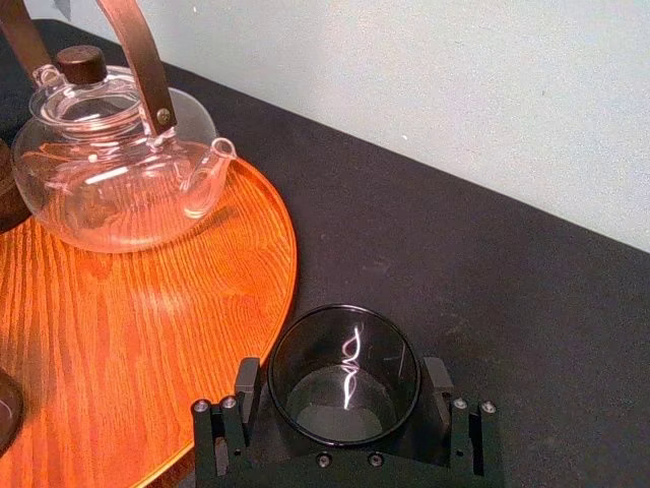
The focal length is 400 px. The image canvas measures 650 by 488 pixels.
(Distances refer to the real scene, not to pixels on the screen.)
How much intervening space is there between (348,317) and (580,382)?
5.74 inches

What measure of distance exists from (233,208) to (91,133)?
0.378 ft

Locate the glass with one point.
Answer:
(345, 352)

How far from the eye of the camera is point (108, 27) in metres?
0.62

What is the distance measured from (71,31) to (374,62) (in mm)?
584

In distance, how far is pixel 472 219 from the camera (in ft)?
1.08

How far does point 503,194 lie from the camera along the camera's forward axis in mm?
354

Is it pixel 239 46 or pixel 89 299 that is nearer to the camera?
pixel 89 299

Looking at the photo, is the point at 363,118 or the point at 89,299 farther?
the point at 363,118

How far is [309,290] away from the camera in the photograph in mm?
277

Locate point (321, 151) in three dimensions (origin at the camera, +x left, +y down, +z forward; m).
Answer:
(0.006, -0.098, 0.400)

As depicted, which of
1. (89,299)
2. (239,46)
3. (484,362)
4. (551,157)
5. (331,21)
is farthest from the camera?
(239,46)

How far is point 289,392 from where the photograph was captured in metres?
0.21

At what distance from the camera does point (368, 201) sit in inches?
13.56

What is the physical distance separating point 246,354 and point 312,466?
0.412ft

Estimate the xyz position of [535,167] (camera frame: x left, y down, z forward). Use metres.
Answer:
(-0.173, -0.069, 0.330)

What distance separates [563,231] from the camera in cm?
32.0

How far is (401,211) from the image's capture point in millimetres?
336
